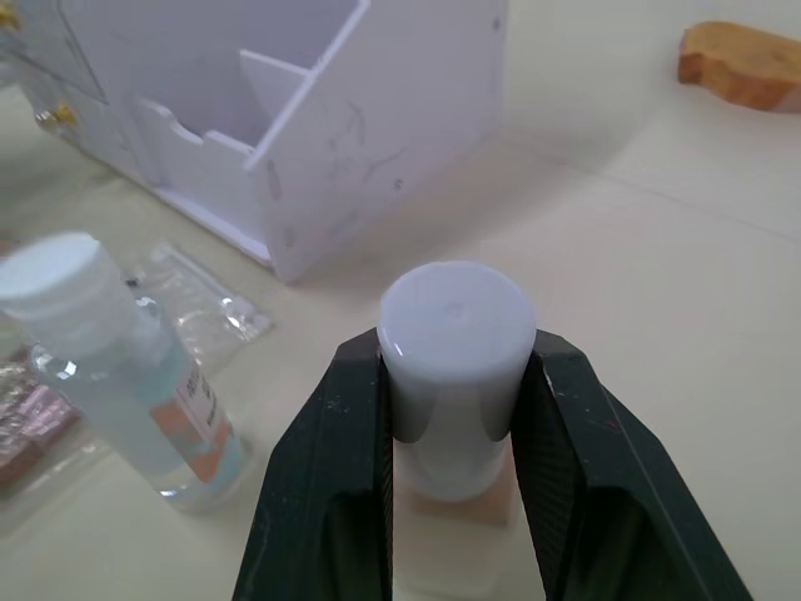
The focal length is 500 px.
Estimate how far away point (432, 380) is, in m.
0.074
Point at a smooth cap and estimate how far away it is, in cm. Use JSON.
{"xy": [456, 337], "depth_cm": 7.7}
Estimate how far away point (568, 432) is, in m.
0.063
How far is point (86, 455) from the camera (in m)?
0.182
